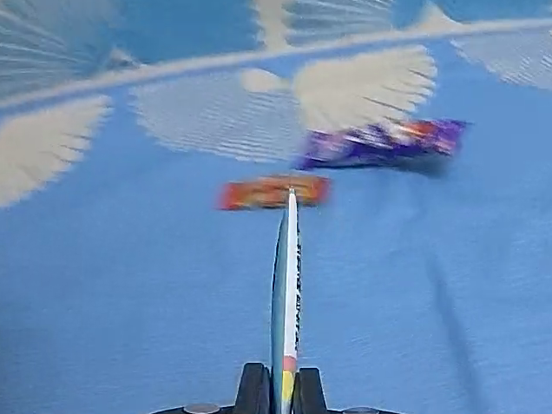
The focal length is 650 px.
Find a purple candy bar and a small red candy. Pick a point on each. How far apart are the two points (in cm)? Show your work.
Purple candy bar: pixel (381, 145), depth ≈ 43.1 cm
Small red candy: pixel (255, 195), depth ≈ 44.4 cm
Gap across the image ≈ 9.1 cm
Depth gap = 44.4 − 43.1 = 1.3 cm
Straight-line distance = √(gap across the image² + depth gap²) = √(9.1² + 1.3²) = 9.2 cm
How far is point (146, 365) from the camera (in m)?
0.347
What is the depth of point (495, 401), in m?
0.293
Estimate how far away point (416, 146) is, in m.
0.419
